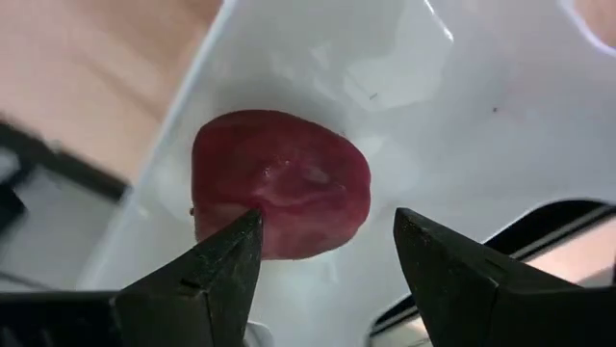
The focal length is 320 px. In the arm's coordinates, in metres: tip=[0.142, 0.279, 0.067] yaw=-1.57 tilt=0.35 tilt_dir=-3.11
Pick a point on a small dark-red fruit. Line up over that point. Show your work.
Small dark-red fruit: at (280, 183)
Spot straight below the gripper: (331, 184)
Offset right in the picture ~ -0.020 m
Offset up in the picture ~ 0.005 m
Picture right, in the arm's axes = (cos(yaw), sin(yaw)) = (cos(-1.57), sin(-1.57)) = (0.001, -1.000)
Picture up, in the arm's axes = (-sin(yaw), cos(yaw)) = (1.000, 0.001)
Move = offset right * picture right + offset up * picture up = -0.020 * (0.001, -1.000) + 0.005 * (1.000, 0.001) = (0.005, 0.020) m
New position = tip + move = (0.142, 0.279) + (0.005, 0.020) = (0.147, 0.299) m
Length of the move = sqrt(0.005**2 + 0.020**2) = 0.021 m
Lined up before moving (within 0.02 m)? 0.021 >= 0.02, so no
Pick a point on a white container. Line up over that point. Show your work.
White container: at (318, 78)
Spot straight below the gripper: (331, 184)
Offset right in the picture ~ -0.004 m
Offset up in the picture ~ 0.022 m
Picture right, in the arm's axes = (cos(yaw), sin(yaw)) = (cos(-1.57), sin(-1.57)) = (0.001, -1.000)
Picture up, in the arm's axes = (-sin(yaw), cos(yaw)) = (1.000, 0.001)
Move = offset right * picture right + offset up * picture up = -0.004 * (0.001, -1.000) + 0.022 * (1.000, 0.001) = (0.022, 0.004) m
New position = tip + move = (0.142, 0.279) + (0.022, 0.004) = (0.164, 0.283) m
Length of the move = sqrt(0.022**2 + 0.004**2) = 0.022 m
Lined up before moving (within 0.02 m)? 0.022 >= 0.02, so no
